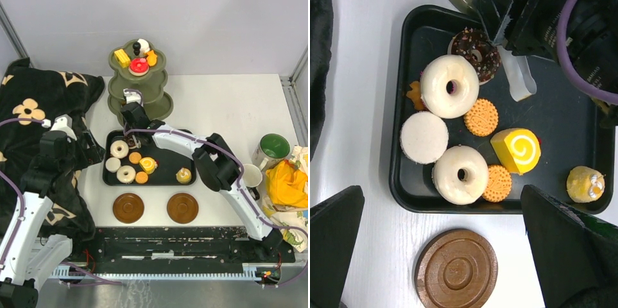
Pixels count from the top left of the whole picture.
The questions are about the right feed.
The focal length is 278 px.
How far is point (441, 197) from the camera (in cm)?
34.4
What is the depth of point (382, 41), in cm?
32.3
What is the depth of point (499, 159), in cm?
37.1
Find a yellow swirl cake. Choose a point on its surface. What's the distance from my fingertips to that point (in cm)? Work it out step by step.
Where the fingertips would meet: at (441, 189), depth ≈ 14.9 cm
Yellow swirl cake: at (516, 149), depth ≈ 34.6 cm
Ahead = object depth - fingertip depth = 34.6 - 14.9 = 19.7 cm
Right of the fingertips ≈ 9.1 cm
Down from the fingertips ≈ -2.6 cm
Straight-line distance = √(ahead² + right² + down²) = √(19.7² + 9.1² + (-2.6)²) = 21.9 cm
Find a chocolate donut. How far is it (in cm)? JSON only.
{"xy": [476, 50], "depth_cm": 34.6}
